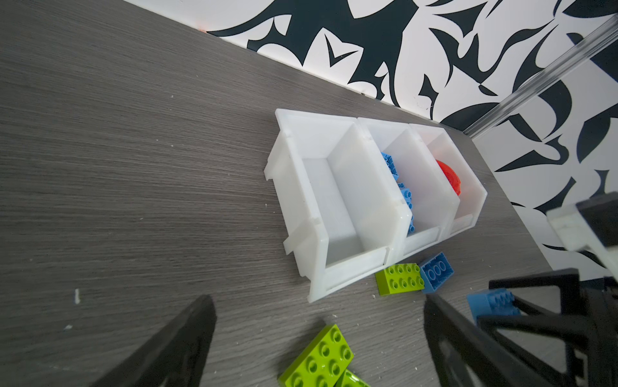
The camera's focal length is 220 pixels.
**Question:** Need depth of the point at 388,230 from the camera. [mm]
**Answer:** 254

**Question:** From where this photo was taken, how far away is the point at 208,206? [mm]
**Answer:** 229

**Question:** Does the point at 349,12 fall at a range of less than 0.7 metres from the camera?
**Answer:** Yes.

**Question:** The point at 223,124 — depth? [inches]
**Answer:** 11.4

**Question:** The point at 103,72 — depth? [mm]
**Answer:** 248

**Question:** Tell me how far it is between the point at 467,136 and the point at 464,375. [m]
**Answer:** 0.860

